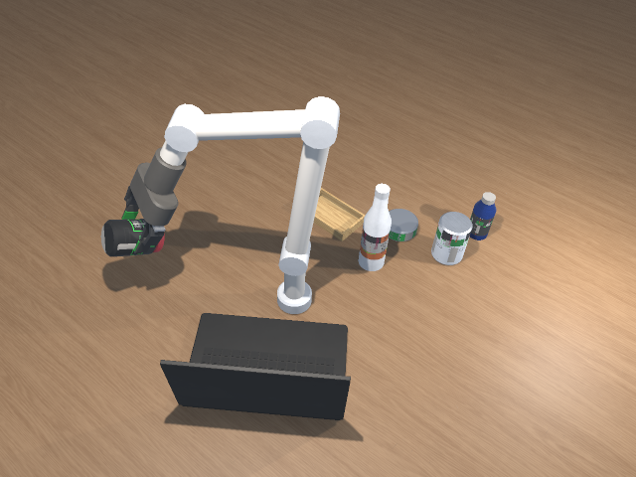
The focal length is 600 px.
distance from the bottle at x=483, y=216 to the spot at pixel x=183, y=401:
0.78 m
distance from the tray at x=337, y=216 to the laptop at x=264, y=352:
0.43 m
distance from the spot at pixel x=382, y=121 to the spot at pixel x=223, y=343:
0.87 m
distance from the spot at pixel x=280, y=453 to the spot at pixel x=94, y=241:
0.68 m
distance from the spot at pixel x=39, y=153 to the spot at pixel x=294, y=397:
1.04 m
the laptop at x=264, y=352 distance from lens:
1.21 m
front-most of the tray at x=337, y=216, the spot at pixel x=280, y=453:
The spot at pixel x=280, y=453
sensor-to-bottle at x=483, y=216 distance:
1.40 m
